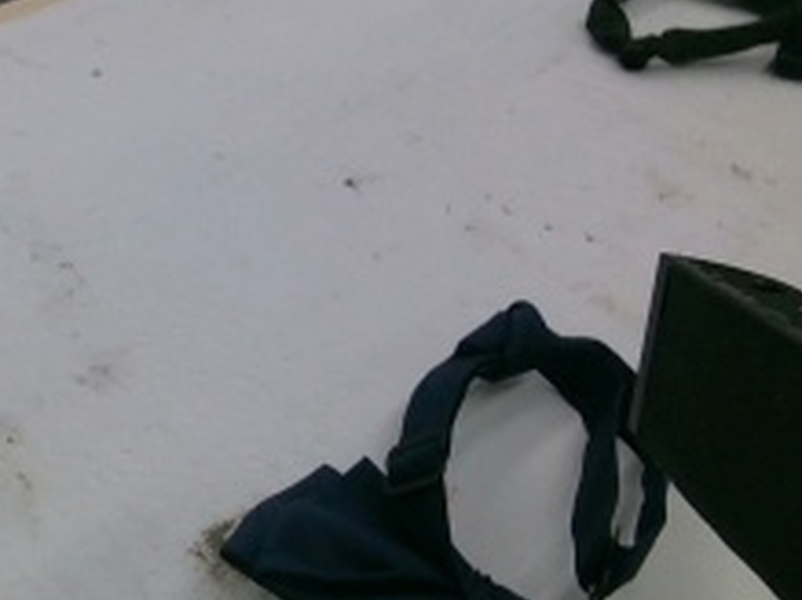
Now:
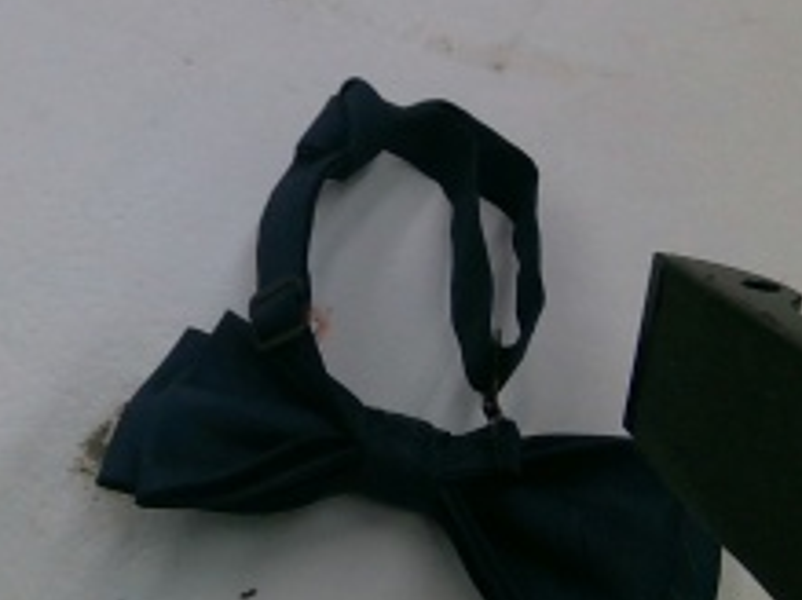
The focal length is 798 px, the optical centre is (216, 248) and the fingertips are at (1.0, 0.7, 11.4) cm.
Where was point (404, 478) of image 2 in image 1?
out of view
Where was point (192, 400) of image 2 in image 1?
[317, 513]
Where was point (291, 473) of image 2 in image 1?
out of view
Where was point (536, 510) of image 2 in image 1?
out of view
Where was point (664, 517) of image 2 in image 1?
out of view
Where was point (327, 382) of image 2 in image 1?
[444, 539]
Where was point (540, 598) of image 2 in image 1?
out of view
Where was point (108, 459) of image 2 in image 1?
[226, 546]
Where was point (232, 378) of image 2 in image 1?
[355, 510]
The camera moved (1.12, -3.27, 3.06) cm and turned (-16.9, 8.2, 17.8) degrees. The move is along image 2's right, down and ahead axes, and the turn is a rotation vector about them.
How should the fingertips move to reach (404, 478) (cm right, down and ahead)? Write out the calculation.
Same point in image 1: out of view, so can't triangulate
Depth ≈ 15.7 cm
Right of the camera = (x - centre x) · depth / focal length = (404 - 216) · 15.7 / 798 = 3.7 cm
Down from the camera = (y - centre y) · depth / focal length = (478 - 248) · 15.7 / 798 = 4.5 cm
Offset = (right, down, depth) - fingertips = (3.7, 4.5, 15.7) - (1.0, 0.7, 11.4) = (2.7, 3.8, 4.3) cm
If I closed now, would that point be between the fingertips? no
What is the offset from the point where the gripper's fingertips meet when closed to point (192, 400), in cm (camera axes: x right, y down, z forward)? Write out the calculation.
Same point in image 1: (317, 513)
Lens distortion: small
Corrected for the turn = (317, 513) rotated by (16.9, -8.2, -17.8) degrees = (238, 247)
Shift in y = 247 - 400 = -153 px
Pixels from centre = 247 - 248 = -1 px
Depth = (focal length · move down - pixels from centre · move ahead) / shift = (798 · (-3.27) - (-1) · 3.06) / (-153) = (-2609.46 - (-3.06)) / (-153) = -2606.4 / (-153) = 17.0 cm
Right of the camera = (x - centre x) · depth / focal length = (192 - 216) · 17.0 / 798 = -0.5 cm
Down from the camera = (y - centre y) · depth / focal length = (400 - 248) · 17.0 / 798 = 3.2 cm
Offset = (right, down, depth) - fingertips = (-0.5, 3.2, 17.0) - (1.0, 0.7, 11.4) = (-1.5, 2.5, 5.6) cm
If I closed now, would that point be between the fingertips? no
